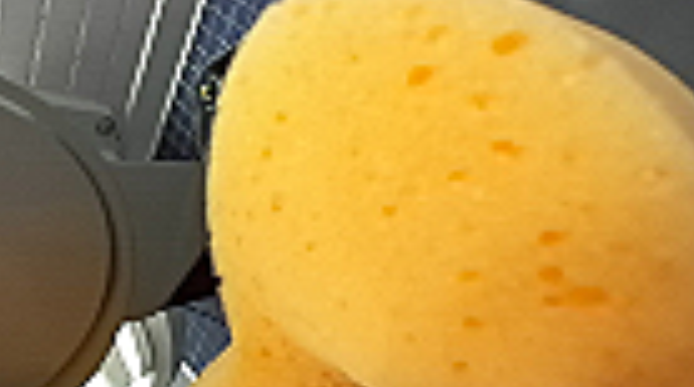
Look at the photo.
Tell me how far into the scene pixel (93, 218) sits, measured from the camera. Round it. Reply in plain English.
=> From the lens, pixel (93, 218) is about 16 cm away.
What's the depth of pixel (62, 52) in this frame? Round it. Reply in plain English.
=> The z-distance from the camera to pixel (62, 52) is 103 cm.
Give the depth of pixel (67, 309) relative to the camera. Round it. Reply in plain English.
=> In this image, the depth of pixel (67, 309) is roughly 15 cm.
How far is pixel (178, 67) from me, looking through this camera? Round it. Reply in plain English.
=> The estimated depth of pixel (178, 67) from the camera is 115 cm.
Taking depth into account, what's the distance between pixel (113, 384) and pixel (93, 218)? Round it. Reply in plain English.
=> The real-world distance between pixel (113, 384) and pixel (93, 218) is approximately 68 cm.
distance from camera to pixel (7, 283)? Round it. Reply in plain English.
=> Measured from the camera, pixel (7, 283) is 14 cm away.
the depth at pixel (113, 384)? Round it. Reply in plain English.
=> From the lens, pixel (113, 384) is about 70 cm away.
